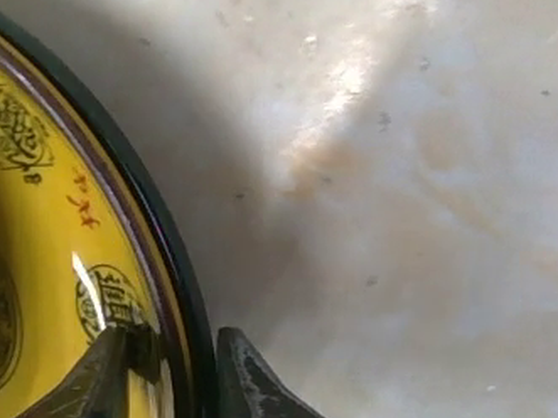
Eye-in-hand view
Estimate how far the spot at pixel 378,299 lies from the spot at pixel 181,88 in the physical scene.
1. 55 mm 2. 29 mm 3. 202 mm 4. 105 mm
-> 1
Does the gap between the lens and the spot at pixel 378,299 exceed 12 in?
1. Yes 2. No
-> 2
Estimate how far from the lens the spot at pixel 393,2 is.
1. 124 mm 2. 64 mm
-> 1
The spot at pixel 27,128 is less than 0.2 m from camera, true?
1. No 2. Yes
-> 2
